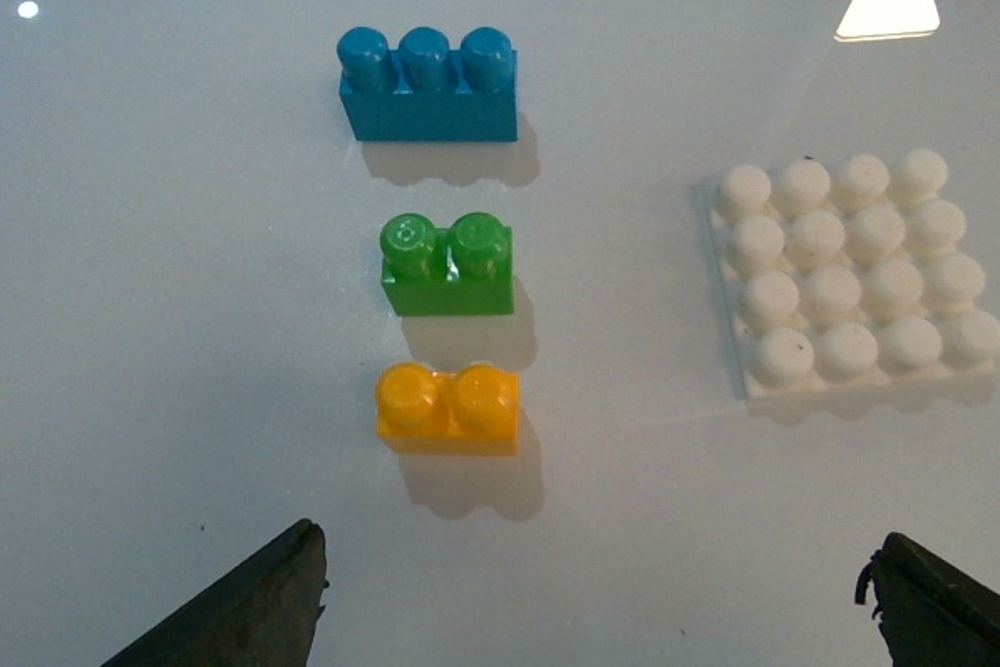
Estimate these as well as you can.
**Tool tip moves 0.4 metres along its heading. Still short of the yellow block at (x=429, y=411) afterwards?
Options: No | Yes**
No

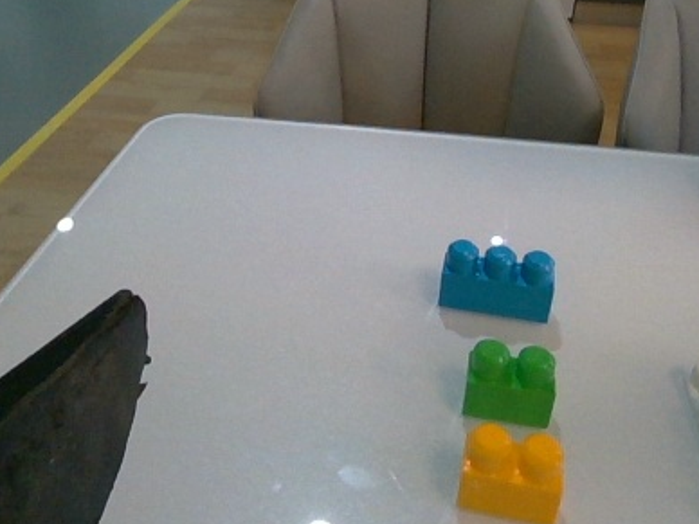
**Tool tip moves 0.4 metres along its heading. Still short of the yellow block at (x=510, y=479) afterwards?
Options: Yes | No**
No

